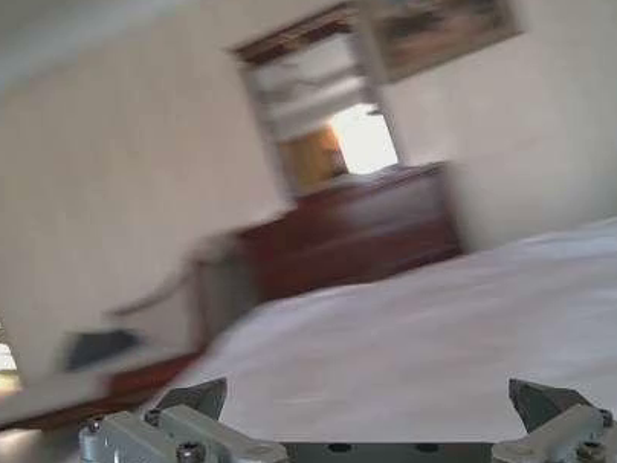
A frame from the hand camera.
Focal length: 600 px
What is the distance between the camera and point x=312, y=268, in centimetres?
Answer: 314.7 centimetres.
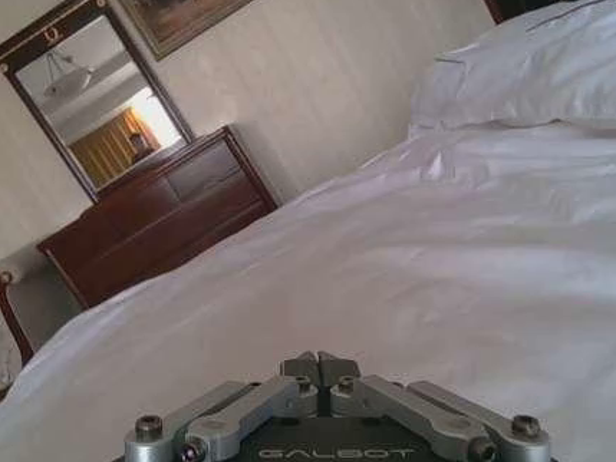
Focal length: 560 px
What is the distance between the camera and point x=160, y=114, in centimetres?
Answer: 313.3 centimetres.
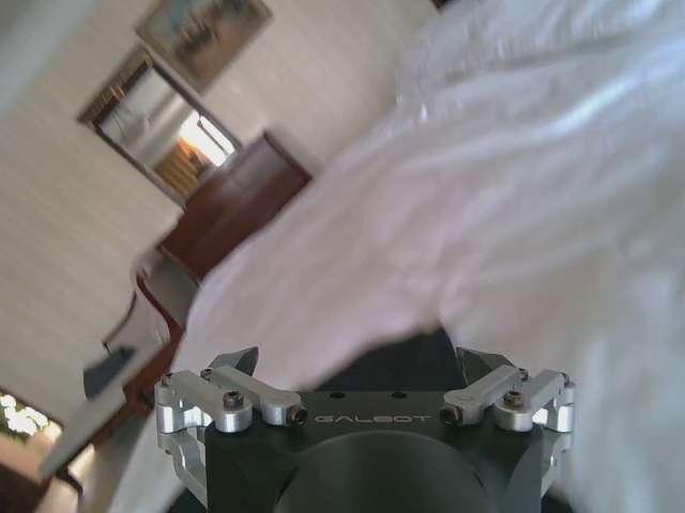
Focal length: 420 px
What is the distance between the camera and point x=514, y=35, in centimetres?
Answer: 73.0 centimetres.
